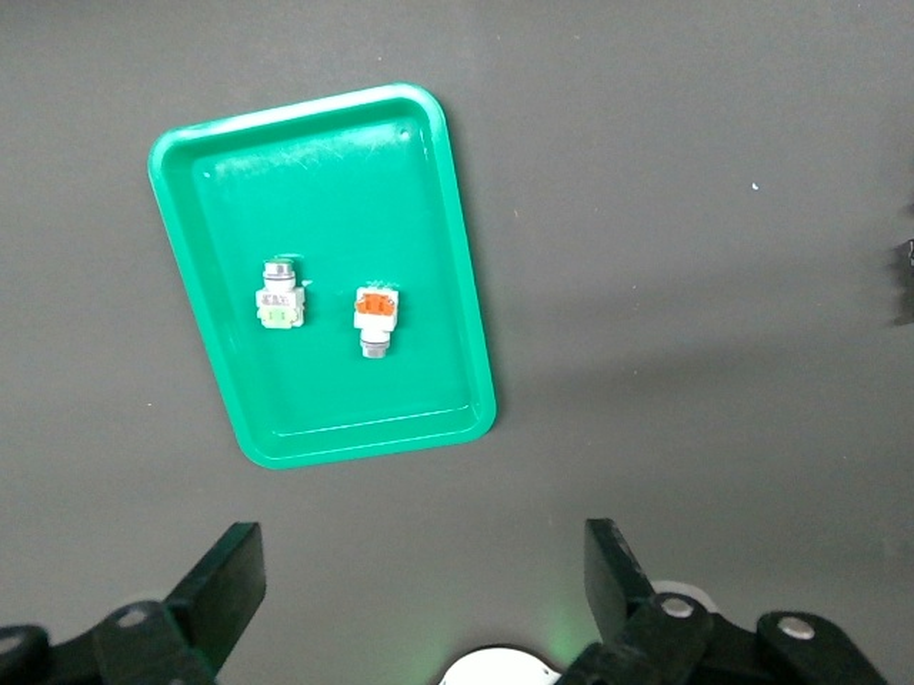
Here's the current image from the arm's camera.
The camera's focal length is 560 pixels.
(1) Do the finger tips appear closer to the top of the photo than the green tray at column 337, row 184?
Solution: No.
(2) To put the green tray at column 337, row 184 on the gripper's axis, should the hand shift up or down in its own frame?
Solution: up
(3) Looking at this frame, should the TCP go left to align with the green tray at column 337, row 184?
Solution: Yes.
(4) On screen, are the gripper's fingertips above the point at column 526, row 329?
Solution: No.
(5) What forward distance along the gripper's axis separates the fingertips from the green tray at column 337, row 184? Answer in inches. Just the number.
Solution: 14.0
